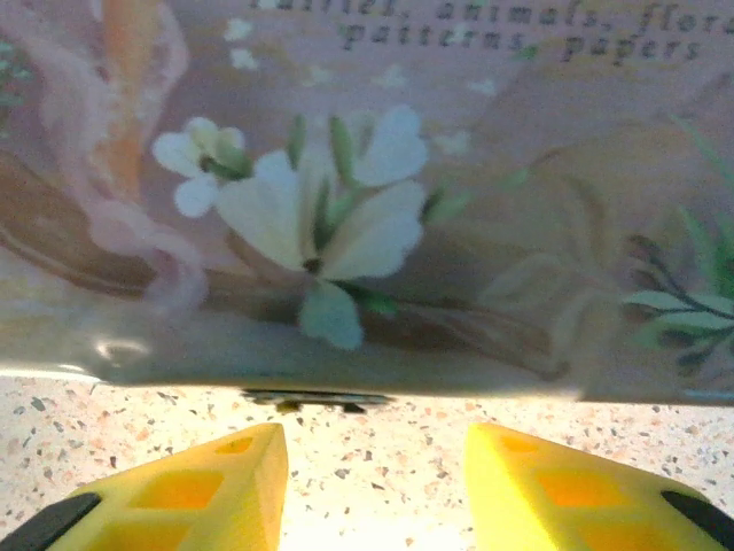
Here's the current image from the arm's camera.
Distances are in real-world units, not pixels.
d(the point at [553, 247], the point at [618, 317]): 15mm
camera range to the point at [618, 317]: 69mm
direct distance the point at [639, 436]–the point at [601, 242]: 109mm
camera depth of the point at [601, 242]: 67mm
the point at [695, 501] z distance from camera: 61mm
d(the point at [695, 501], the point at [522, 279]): 38mm
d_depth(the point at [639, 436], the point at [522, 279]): 76mm
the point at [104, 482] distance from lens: 68mm
